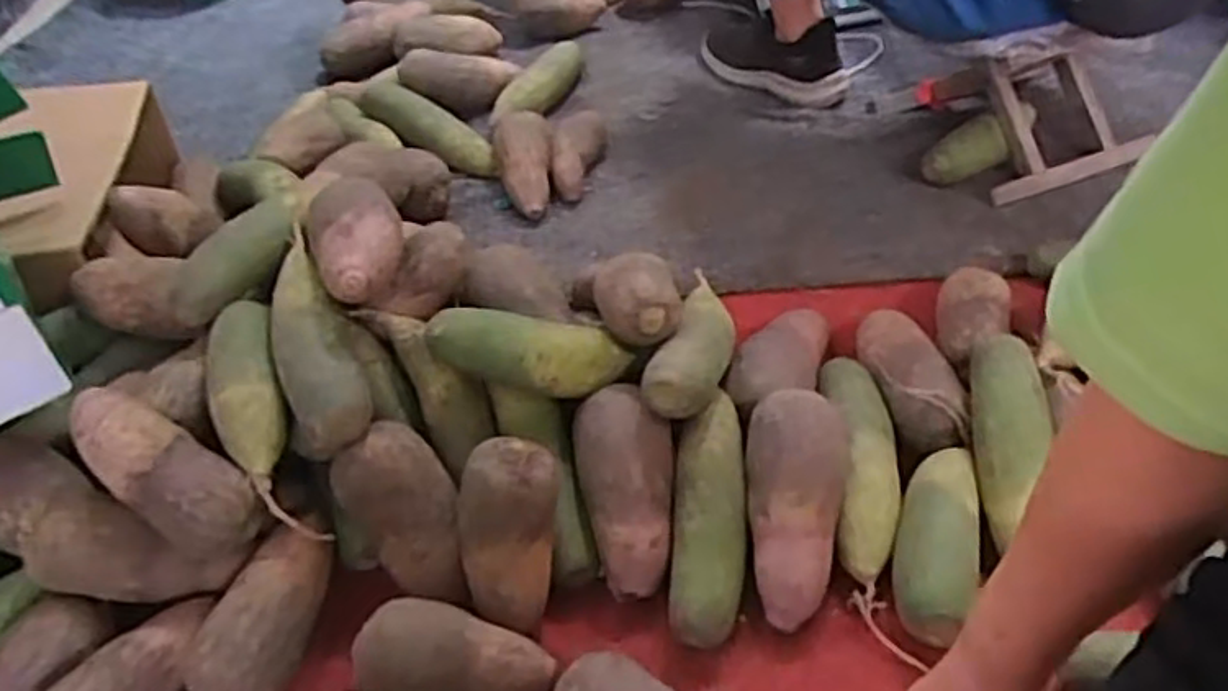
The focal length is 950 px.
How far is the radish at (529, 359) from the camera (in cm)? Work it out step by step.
Opposite edges: (424, 333), (628, 368)
True span ~ 16.7 cm
Span in pixels = sqrt((628 - 424)**2 + (368 - 333)**2) = 207 px
Depth = focal length * true span / span in pixels = 950 * 16.7 / 207 = 76.6 cm
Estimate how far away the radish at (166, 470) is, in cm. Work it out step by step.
Opposite edges: (72, 402), (253, 539)
True span ~ 16.8 cm
Span in pixels = sqrt((253 - 72)**2 + (539 - 402)**2) = 227 px
Depth = focal length * true span / span in pixels = 950 * 16.8 / 227 = 70.3 cm
